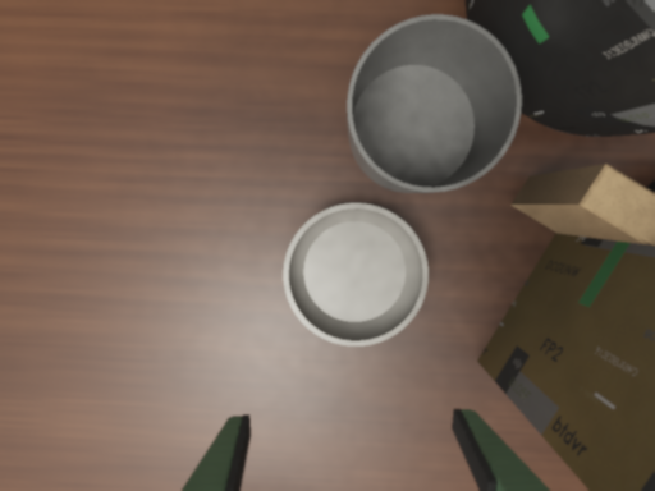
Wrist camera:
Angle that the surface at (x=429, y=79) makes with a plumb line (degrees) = 90
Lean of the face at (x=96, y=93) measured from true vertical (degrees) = 90
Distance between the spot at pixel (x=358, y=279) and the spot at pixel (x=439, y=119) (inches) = 2.9
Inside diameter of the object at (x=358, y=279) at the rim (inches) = 2.1
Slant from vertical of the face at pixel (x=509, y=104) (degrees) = 1
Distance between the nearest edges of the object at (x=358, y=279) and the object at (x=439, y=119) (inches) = 0.3
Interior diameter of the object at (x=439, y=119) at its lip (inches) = 2.0
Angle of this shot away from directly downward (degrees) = 6
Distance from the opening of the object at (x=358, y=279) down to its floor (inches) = 0.4
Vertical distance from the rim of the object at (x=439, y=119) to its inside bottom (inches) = 1.5
